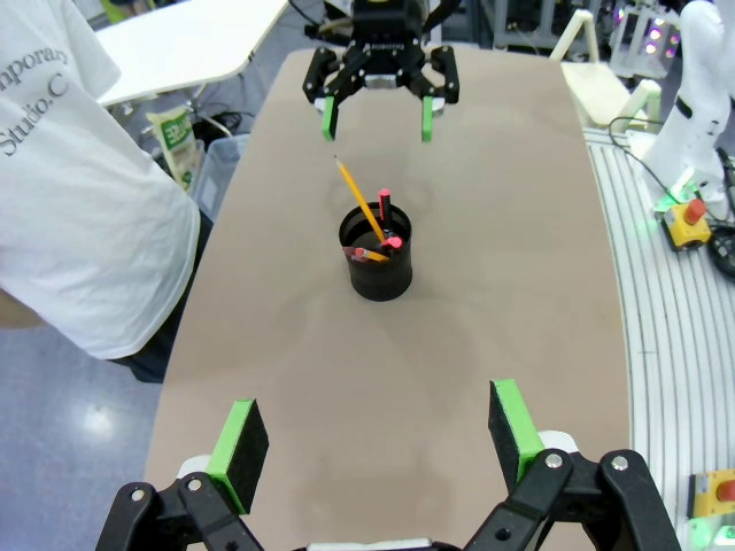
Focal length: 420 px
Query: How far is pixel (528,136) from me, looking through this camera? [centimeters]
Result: 64.8 centimeters
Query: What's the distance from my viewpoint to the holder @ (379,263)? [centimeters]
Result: 45.3 centimeters
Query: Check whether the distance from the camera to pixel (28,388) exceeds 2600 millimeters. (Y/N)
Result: N
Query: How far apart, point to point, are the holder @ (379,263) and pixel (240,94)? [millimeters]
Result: 2309 millimeters
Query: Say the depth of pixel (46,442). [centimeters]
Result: 141.4 centimeters
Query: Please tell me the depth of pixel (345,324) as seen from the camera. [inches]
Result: 20.6 inches
